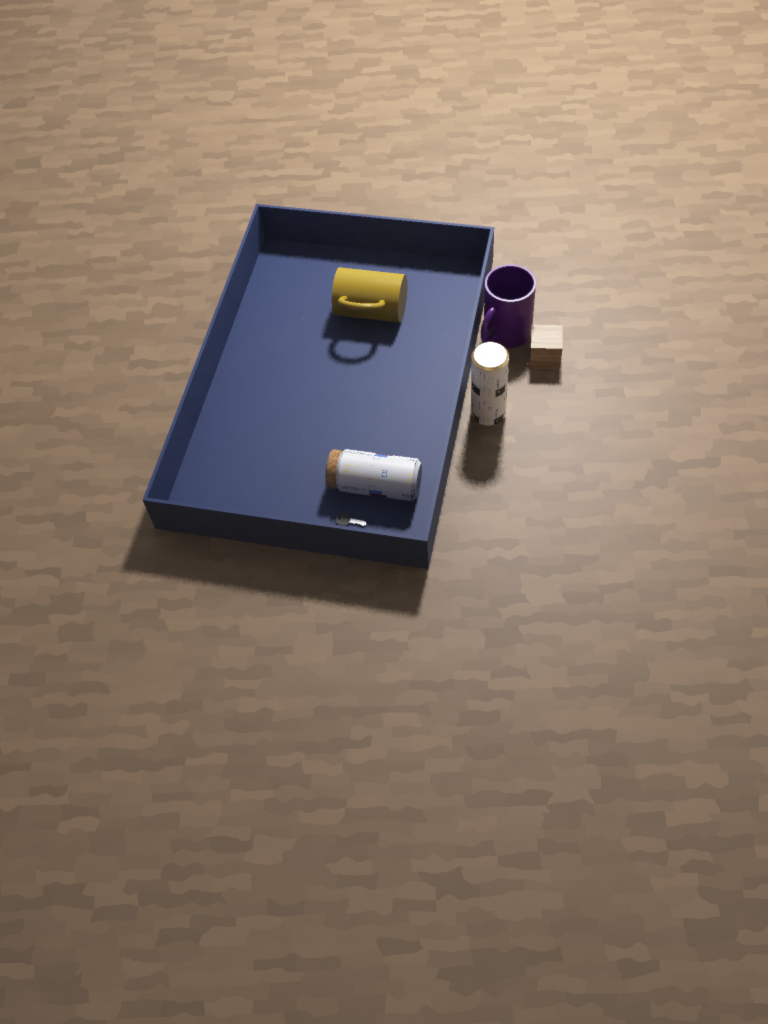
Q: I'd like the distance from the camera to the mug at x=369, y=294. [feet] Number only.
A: 5.6
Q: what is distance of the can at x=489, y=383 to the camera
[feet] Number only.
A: 5.1
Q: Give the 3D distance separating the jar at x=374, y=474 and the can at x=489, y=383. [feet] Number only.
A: 0.7
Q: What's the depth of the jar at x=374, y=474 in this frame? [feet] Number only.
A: 5.0
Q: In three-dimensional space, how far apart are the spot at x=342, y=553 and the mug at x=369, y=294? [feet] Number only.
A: 1.4
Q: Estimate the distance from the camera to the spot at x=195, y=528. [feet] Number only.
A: 5.1
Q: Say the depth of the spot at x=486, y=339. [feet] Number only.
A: 5.5
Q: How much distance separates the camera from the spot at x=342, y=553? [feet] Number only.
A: 5.0
